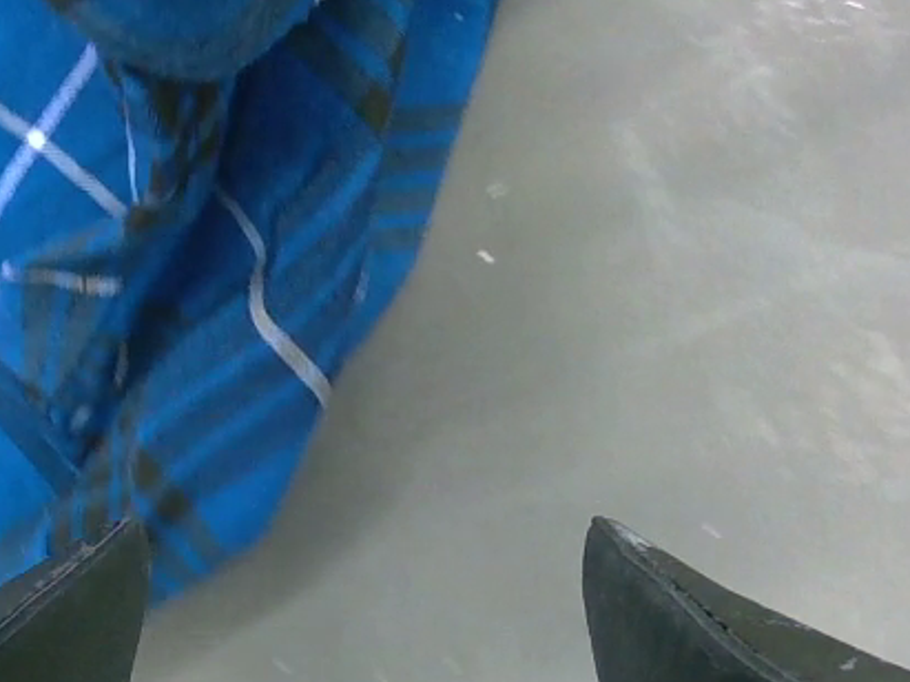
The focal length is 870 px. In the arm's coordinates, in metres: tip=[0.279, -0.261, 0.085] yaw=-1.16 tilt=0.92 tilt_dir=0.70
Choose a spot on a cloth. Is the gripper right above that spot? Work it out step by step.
Cloth: pixel (109, 153)
Where the gripper would land: (463, 508)
Error right in the picture ≈ -0.064 m
Error up in the picture ≈ 0.080 m
Picture right, in the arm's axes = (cos(yaw), sin(yaw)) = (cos(-1.16), sin(-1.16)) = (0.399, -0.917)
Picture up, in the arm's axes = (-sin(yaw), cos(yaw)) = (0.917, 0.399)
Move = error right · picture right + error up · picture up = -0.064 · (0.399, -0.917) + 0.080 · (0.917, 0.399) = (0.048, 0.091) m
Goal = tip + move = (0.279, -0.261) + (0.048, 0.091) = (0.327, -0.170) m
Distance to move = √(0.048² + 0.091²) = 0.103 m
Lined up (within 0.02 m)? 0.103 ≥ 0.02, so no
